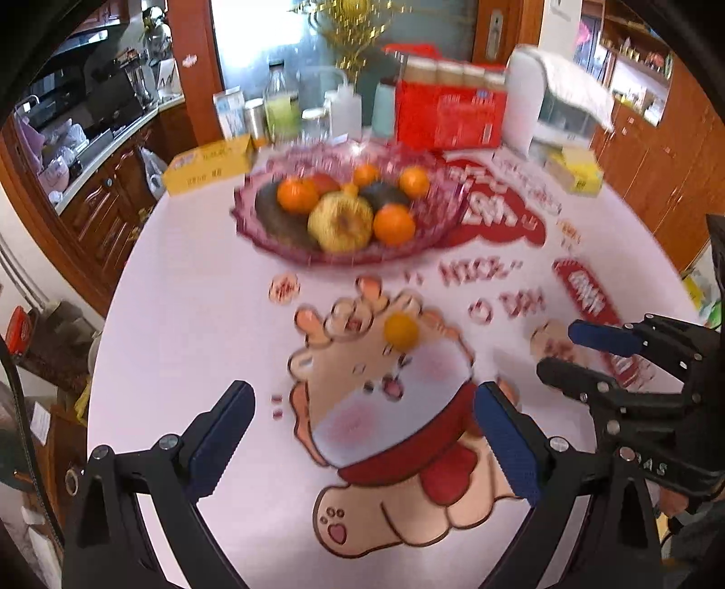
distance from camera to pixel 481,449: 20 cm.
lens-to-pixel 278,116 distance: 43 cm.
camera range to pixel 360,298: 29 cm.
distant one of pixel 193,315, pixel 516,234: Pixel 516,234.
